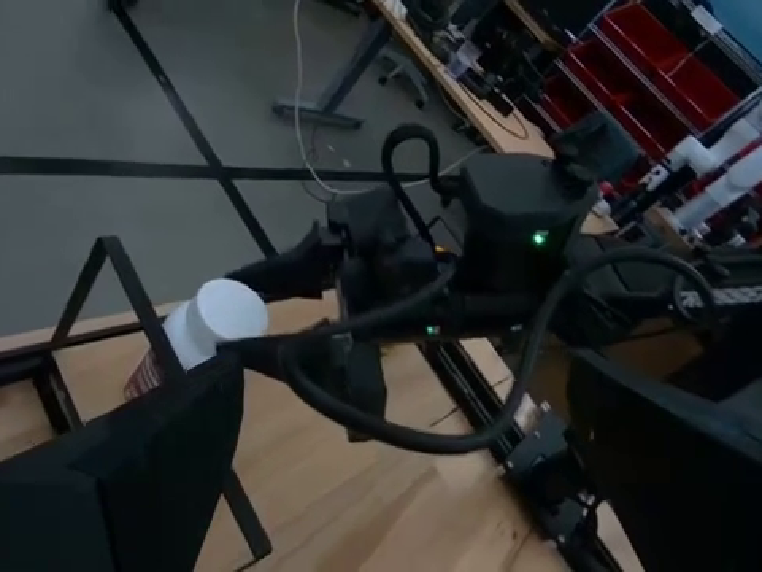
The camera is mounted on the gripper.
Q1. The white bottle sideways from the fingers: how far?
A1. Left 10.2 centimeters.

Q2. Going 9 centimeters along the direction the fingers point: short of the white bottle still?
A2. Yes.

